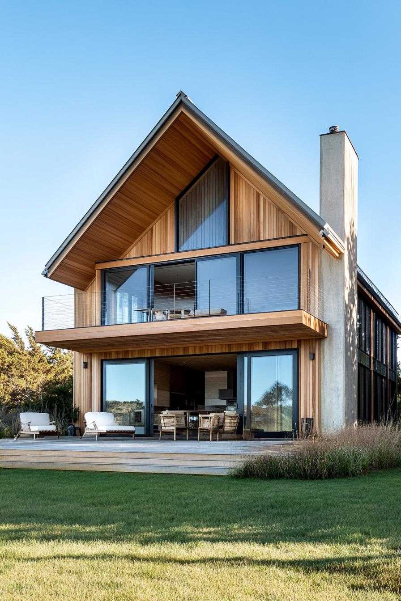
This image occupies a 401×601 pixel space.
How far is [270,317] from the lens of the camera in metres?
12.9

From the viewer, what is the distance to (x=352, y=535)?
4.41 meters

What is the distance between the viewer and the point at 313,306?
1392 centimetres

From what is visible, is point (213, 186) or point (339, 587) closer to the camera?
point (339, 587)

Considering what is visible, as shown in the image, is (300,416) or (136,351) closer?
(300,416)

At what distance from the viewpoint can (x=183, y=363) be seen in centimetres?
1936

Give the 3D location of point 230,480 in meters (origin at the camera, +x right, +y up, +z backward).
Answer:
(0.40, -2.38, -7.88)

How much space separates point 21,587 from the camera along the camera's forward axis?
3344mm

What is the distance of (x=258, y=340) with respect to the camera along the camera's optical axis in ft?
47.9

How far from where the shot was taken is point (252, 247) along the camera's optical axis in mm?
14812

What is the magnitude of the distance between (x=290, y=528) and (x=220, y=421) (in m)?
9.05

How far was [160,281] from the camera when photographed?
708 inches

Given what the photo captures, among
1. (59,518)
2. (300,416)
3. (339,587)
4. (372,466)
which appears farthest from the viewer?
(300,416)

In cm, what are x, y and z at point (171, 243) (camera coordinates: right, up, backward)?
(-78, 154, -1614)

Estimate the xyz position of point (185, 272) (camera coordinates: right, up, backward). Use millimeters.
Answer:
(-418, 804, -17141)

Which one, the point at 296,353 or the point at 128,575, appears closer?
the point at 128,575

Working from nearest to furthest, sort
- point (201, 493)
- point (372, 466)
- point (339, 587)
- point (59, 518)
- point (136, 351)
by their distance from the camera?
point (339, 587) < point (59, 518) < point (201, 493) < point (372, 466) < point (136, 351)

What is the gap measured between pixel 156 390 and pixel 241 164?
7.30m

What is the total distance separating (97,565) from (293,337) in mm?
10713

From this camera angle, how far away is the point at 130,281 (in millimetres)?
16531

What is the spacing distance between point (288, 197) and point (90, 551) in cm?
1025

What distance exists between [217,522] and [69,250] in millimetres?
11882

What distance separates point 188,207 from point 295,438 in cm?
666
